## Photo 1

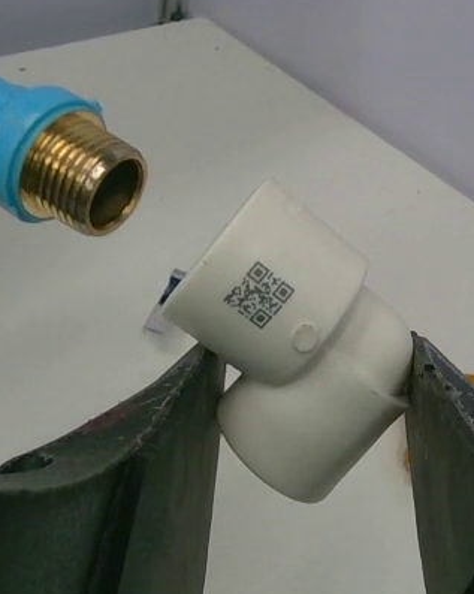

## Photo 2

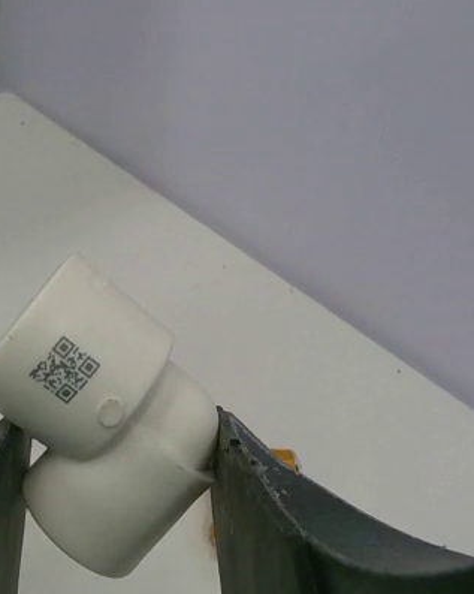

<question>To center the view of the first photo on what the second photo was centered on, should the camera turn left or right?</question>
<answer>right</answer>
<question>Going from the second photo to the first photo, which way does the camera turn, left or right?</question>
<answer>left</answer>
